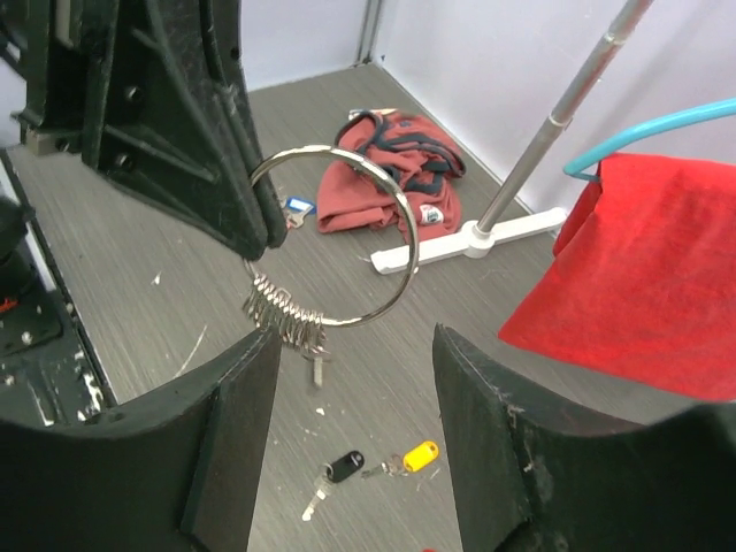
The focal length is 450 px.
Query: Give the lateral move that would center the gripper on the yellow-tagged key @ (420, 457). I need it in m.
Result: 0.072 meters right
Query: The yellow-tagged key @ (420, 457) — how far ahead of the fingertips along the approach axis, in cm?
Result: ~10.0 centimeters
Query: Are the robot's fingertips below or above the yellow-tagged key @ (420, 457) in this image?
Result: above
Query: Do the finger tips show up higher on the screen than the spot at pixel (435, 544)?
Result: yes
